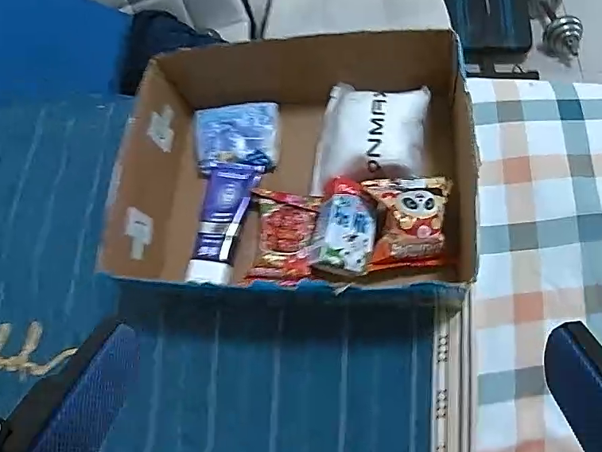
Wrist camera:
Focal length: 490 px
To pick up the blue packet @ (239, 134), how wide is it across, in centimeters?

7.0

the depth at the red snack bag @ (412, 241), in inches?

17.8

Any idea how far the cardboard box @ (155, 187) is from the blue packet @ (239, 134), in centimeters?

11.6

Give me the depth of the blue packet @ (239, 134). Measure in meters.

0.556

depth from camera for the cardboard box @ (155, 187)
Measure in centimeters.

53.5

